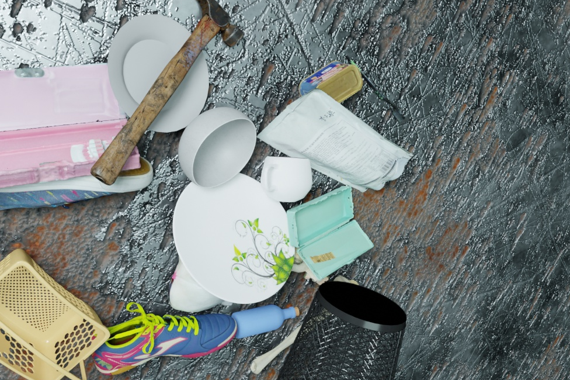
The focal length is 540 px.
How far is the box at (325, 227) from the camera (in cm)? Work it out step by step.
Edges: (289, 242), (353, 214)
Physical span across the line of sight ≈ 12.7 cm
Span in pixels = √((353 − 289)² + (242 − 214)²) = 70 px
Distance = focal length × physical span / span in pixels = 540 × 12.7 / 70 = 98.0 cm
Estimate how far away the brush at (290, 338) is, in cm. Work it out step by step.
Edges: (251, 370), (353, 279)
Physical span across the line of sight ≈ 27.3 cm
Span in pixels = √((353 − 251)² + (370 − 279)²) = 137 px
Distance = focal length × physical span / span in pixels = 540 × 27.3 / 137 = 107.6 cm
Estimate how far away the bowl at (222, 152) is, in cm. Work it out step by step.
Edges: (217, 107), (217, 186)
Physical span across the line of sight ≈ 12.5 cm
Span in pixels = 186 − 107 = 79 px
Distance = focal length × physical span / span in pixels = 540 × 12.5 / 79 = 85.4 cm
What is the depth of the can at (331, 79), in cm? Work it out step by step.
Edges: (300, 94), (353, 62)
Physical span across the line of sight ≈ 10.8 cm
Span in pixels = √((353 − 300)² + (94 − 62)²) = 62 px
Distance = focal length × physical span / span in pixels = 540 × 10.8 / 62 = 94.1 cm
